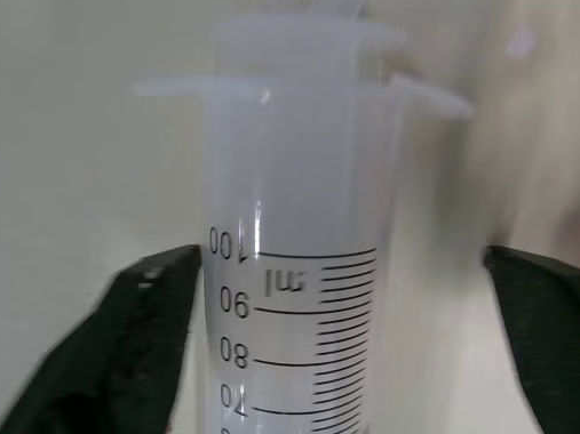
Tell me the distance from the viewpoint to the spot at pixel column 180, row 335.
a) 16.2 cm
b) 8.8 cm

b) 8.8 cm

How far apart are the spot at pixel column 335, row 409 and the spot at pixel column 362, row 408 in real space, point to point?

0.7 cm.

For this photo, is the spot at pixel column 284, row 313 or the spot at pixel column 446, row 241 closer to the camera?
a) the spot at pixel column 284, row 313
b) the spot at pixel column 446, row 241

a) the spot at pixel column 284, row 313

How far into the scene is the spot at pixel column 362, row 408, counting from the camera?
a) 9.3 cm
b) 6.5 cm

a) 9.3 cm

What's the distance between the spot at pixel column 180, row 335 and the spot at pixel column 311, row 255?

3.1 cm.

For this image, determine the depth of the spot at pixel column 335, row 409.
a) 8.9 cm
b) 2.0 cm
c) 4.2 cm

a) 8.9 cm

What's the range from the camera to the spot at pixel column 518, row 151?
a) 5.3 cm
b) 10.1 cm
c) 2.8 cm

b) 10.1 cm

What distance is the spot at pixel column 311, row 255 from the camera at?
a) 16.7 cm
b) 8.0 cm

b) 8.0 cm

